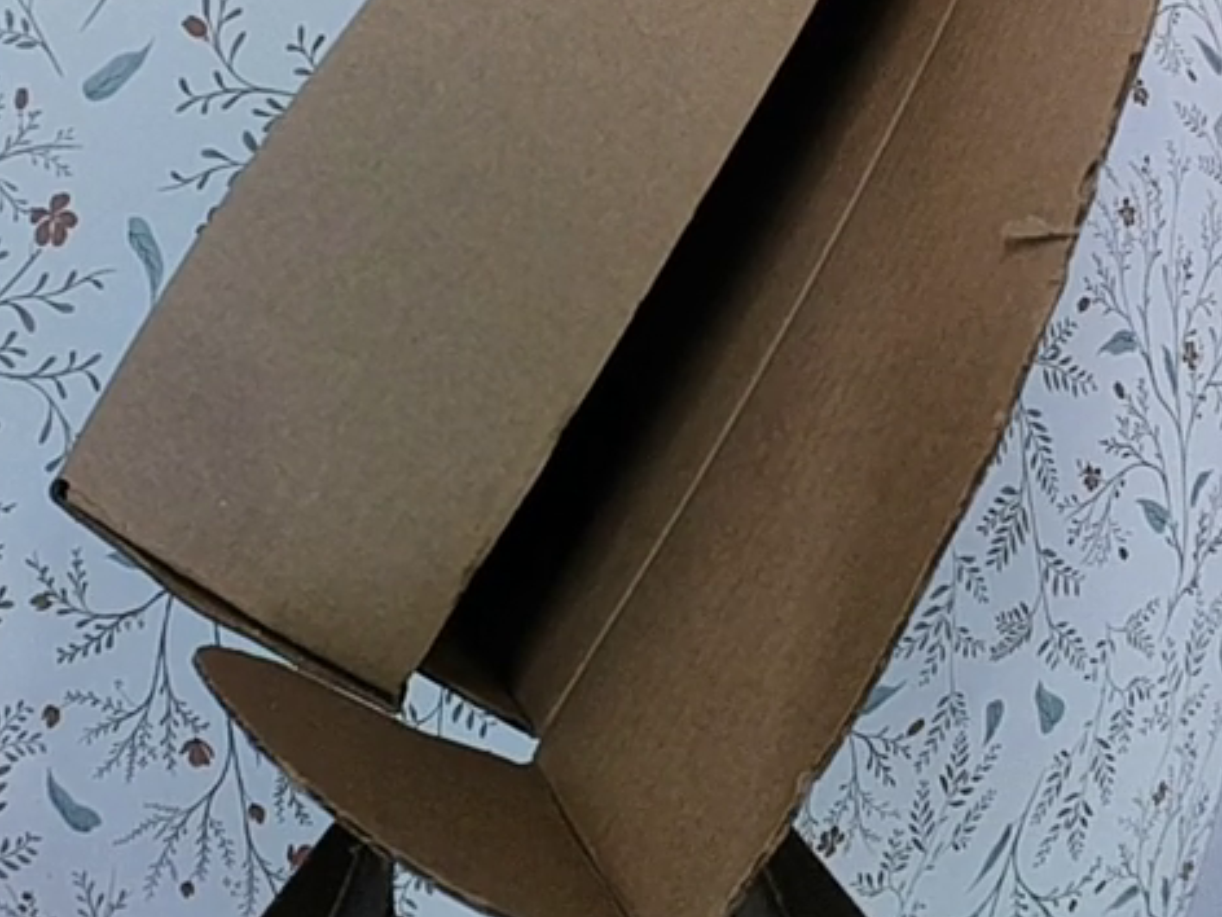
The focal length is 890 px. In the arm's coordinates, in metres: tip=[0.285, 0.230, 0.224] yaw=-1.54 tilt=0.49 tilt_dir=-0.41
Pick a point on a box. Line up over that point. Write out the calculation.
Box: pixel (578, 376)
Where the gripper would land: (555, 828)
Gap right in the image ≈ 0.012 m
Gap up in the image ≈ 0.053 m
Image right, in the arm's axes = (cos(yaw), sin(yaw)) = (cos(-1.54), sin(-1.54)) = (0.031, -1.000)
Image up, in the arm's axes = (-sin(yaw), cos(yaw)) = (1.000, 0.031)
Move = gap right · image right + gap up · image up = 0.012 · (0.031, -1.000) + 0.053 · (1.000, 0.031) = (0.053, -0.010) m
Goal = tip + move = (0.285, 0.230) + (0.053, -0.010) = (0.338, 0.220) m
Distance to move = √(0.053² + (-0.010)²) = 0.054 m
Lined up before the move (within 0.02 m)? 0.054 ≥ 0.02, so no
